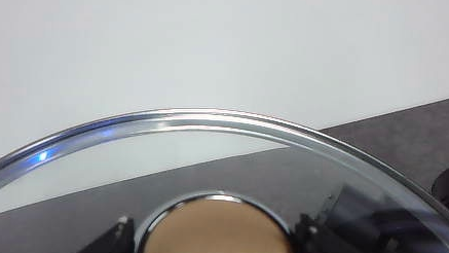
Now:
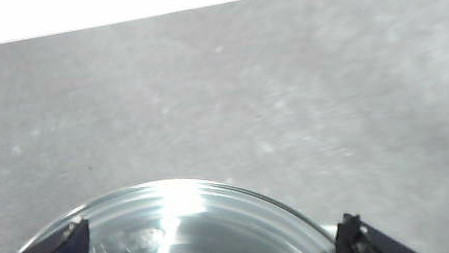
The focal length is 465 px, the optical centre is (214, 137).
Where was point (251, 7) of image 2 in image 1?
[342, 132]
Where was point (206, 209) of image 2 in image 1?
out of view
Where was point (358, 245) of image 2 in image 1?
on the gripper
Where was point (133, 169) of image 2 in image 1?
hidden
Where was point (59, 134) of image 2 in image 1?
hidden
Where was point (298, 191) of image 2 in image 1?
out of view
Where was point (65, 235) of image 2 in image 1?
on the gripper
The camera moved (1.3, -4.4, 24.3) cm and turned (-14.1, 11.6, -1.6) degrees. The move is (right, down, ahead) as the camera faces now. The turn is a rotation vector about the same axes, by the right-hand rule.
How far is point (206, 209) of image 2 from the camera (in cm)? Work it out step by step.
Same point in image 1: out of view, so can't triangulate
Depth by eye ≈ 32.7 cm
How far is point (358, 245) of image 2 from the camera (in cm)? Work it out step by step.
Same point in image 1: it moves with the camera, so can't triangulate
Depth by eye ≈ 11.5 cm
